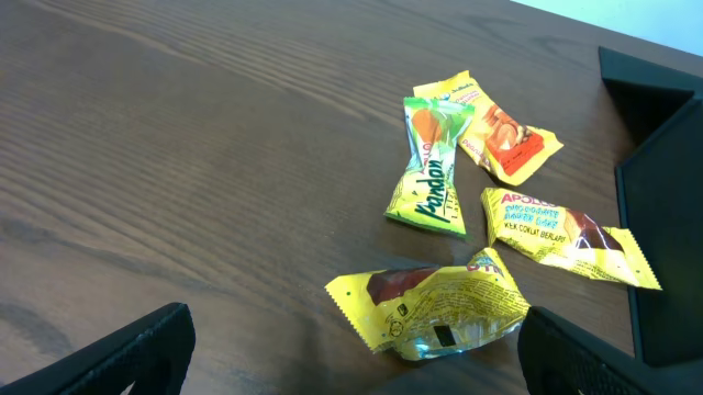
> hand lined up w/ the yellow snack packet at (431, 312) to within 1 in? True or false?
False
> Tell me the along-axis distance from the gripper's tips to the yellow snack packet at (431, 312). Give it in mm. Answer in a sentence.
Along where the gripper points, the separation between its tips and the yellow snack packet at (431, 312) is 67 mm.
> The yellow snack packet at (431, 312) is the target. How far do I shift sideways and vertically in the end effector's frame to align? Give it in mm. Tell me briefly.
Go 40 mm right and 60 mm down.
